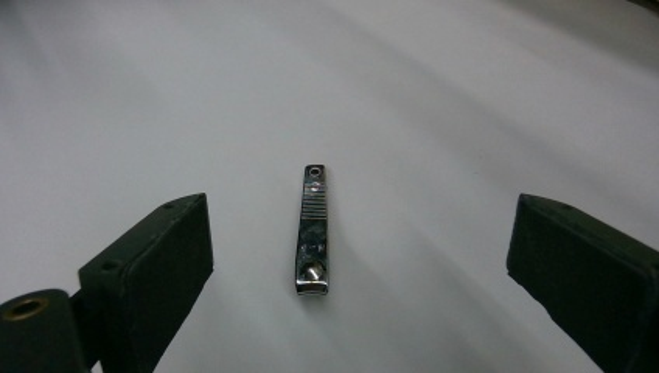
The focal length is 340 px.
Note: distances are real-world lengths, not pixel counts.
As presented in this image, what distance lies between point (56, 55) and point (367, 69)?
0.20 metres

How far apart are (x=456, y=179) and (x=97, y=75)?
210 mm

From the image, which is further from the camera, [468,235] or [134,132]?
[134,132]

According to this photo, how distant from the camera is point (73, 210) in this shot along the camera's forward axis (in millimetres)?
153

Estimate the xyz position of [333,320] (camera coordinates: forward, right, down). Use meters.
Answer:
(0.121, 0.002, 0.048)

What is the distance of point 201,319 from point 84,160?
10.6 centimetres

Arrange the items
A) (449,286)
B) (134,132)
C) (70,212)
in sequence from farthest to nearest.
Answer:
(134,132), (70,212), (449,286)

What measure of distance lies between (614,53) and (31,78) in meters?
0.33

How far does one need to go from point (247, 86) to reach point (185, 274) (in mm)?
134

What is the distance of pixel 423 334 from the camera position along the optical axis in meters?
0.12

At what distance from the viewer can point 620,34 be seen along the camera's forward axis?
0.598ft

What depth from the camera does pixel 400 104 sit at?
170 millimetres

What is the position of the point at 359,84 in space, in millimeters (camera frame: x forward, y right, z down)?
(179, 16, -54)

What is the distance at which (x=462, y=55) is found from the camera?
0.607 ft

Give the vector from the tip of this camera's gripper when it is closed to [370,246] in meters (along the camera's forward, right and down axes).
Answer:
(0.022, 0.008, 0.017)

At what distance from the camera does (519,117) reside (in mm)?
160

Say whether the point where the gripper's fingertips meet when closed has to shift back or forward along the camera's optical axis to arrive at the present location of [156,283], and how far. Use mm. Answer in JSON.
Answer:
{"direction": "back", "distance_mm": 47}

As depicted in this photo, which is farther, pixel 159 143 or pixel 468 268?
pixel 159 143

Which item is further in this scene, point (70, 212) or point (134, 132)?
point (134, 132)

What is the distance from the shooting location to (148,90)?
191mm

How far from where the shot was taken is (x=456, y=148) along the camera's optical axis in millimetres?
154

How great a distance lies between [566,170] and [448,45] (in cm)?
9.2

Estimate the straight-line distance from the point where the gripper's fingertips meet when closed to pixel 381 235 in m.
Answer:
0.03

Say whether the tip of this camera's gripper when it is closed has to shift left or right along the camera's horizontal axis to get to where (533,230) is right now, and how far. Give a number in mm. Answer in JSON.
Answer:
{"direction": "right", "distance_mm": 42}

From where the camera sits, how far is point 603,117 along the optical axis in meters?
0.16

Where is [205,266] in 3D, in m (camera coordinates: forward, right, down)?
(0.087, -0.032, 0.021)

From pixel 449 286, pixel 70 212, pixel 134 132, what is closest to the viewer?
pixel 449 286
